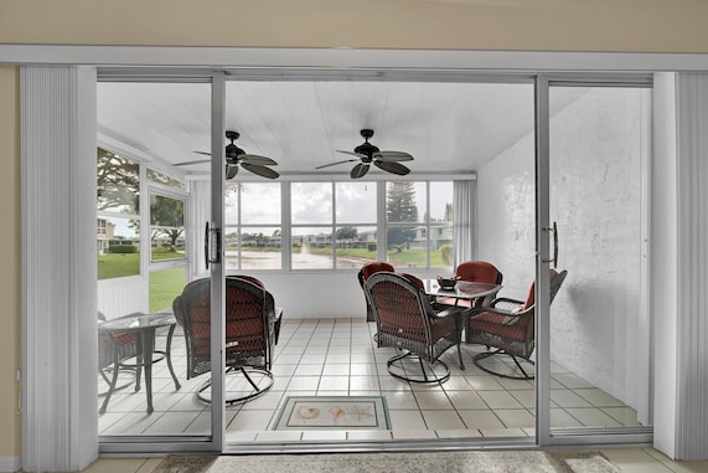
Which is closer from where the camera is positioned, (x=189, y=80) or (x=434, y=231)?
(x=189, y=80)

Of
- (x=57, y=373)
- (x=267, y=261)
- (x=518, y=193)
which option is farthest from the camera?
(x=267, y=261)

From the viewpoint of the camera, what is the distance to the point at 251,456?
72.3 inches

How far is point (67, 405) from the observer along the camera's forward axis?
1.75 meters

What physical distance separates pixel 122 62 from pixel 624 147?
120 inches

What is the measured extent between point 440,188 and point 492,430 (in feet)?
14.0

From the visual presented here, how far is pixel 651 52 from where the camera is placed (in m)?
1.82

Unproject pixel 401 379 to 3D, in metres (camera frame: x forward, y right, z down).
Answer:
(2.93, 0.42, 1.28)

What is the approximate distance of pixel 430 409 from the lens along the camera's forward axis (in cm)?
238

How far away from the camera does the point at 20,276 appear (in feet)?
5.84

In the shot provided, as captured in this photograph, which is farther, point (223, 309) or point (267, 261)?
point (267, 261)

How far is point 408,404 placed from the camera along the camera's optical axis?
8.09ft

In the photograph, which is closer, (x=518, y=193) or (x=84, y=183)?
(x=84, y=183)

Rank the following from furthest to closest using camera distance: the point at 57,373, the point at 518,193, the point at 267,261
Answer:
the point at 267,261 > the point at 518,193 > the point at 57,373

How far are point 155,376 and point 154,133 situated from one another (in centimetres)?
154

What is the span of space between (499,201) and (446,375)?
2850 millimetres

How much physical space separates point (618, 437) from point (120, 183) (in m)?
3.37

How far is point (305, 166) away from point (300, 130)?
162 centimetres

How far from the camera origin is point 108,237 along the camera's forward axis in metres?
2.00

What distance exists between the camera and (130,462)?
71.5 inches

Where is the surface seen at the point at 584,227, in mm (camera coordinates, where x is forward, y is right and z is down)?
(2200, 1560, -57)

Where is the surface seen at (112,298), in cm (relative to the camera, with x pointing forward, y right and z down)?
(195, -141, 36)

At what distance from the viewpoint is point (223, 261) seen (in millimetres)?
1932
